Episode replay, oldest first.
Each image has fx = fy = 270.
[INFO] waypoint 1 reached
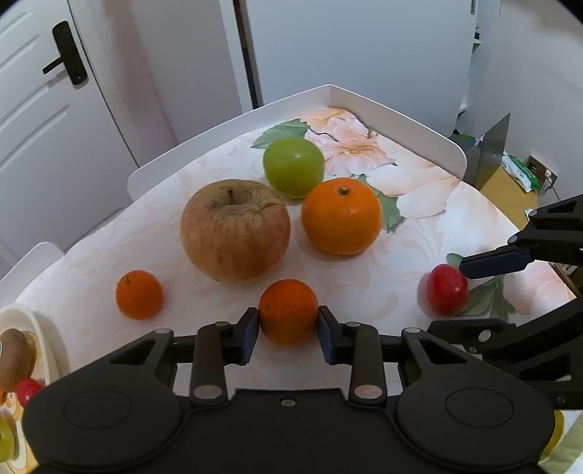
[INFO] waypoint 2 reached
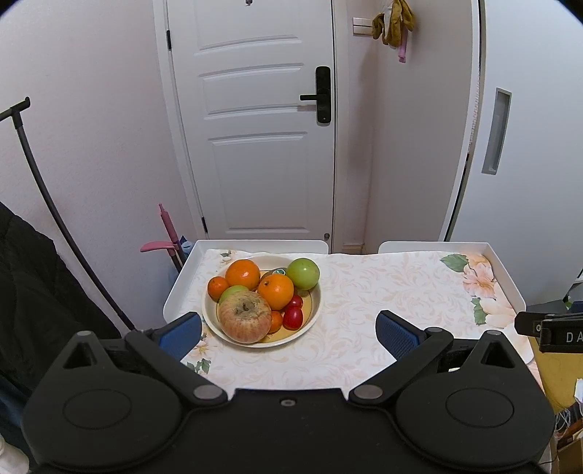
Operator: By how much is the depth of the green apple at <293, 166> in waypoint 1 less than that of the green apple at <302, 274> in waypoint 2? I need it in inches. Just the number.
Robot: 8.7
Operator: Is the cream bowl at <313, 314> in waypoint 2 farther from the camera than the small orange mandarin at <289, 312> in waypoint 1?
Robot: Yes
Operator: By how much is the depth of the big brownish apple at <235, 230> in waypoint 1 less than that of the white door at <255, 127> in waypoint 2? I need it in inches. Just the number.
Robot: 41.7
